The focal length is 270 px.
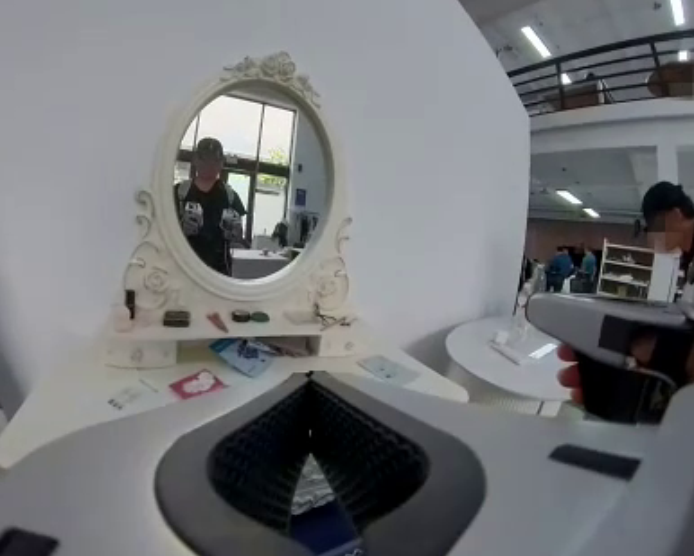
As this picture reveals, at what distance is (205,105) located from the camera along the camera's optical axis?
0.56m

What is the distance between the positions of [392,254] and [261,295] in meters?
0.50

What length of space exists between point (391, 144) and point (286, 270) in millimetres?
578

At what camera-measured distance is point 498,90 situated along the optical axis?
1.32 m

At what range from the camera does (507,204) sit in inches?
59.37

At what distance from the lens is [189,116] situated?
1.743 ft

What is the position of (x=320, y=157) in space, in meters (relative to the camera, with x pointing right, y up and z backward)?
(-0.075, 0.372, -0.780)

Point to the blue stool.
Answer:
(322, 522)

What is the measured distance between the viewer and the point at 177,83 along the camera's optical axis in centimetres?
49.5

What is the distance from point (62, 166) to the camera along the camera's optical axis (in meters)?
0.40

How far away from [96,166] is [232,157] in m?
0.35

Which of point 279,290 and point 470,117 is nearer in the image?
point 279,290

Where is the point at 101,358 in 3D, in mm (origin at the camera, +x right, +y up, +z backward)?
(-545, -204, -462)

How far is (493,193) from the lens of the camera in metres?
1.38

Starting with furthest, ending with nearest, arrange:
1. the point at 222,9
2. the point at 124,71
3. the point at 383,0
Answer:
the point at 383,0 → the point at 222,9 → the point at 124,71

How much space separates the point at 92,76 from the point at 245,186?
509 mm

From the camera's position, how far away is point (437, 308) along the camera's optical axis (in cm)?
124.2

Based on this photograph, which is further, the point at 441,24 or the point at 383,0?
the point at 441,24
